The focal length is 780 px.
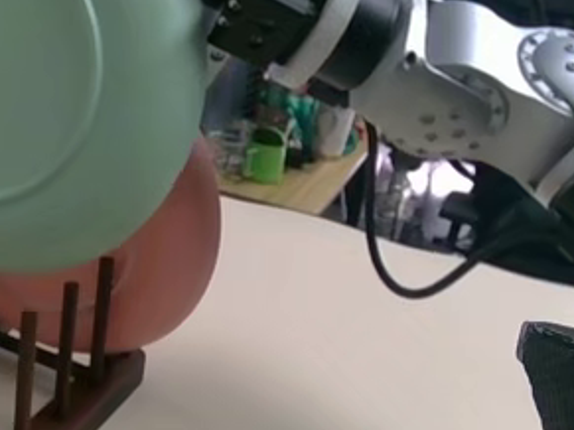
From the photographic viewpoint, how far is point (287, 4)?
305mm

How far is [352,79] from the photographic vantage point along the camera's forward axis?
342 mm

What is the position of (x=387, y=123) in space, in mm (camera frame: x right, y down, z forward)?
(43, -40, 356)

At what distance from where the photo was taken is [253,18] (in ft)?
1.017

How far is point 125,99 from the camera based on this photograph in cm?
29.6

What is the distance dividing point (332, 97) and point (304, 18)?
0.163 ft

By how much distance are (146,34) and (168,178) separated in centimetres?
6.0

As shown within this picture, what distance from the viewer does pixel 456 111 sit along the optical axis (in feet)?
1.137

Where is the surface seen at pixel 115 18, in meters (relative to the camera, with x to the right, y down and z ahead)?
(-0.064, -0.073, 0.290)

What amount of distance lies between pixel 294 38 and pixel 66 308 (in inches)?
7.22

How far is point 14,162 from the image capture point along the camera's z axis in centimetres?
30.0

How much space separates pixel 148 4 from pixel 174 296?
17.4cm

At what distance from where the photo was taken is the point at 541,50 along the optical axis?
352 mm

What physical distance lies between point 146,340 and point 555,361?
356mm

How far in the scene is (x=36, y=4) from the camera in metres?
0.289

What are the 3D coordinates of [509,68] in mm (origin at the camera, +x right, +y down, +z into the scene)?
(90, -60, 341)

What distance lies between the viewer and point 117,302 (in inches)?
16.28
